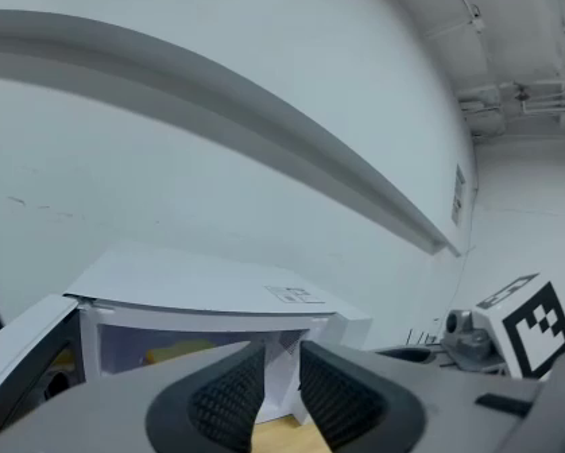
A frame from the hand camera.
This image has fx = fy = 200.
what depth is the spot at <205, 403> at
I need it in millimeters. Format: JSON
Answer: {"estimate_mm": 57}
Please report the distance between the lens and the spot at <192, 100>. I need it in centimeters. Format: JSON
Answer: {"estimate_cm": 59}
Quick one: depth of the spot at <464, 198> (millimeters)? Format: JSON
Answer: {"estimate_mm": 1862}
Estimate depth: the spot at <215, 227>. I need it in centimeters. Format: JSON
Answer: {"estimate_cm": 66}
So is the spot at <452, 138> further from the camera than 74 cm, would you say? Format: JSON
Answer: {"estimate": true}
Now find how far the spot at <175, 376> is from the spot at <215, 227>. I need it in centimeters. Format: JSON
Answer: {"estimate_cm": 62}
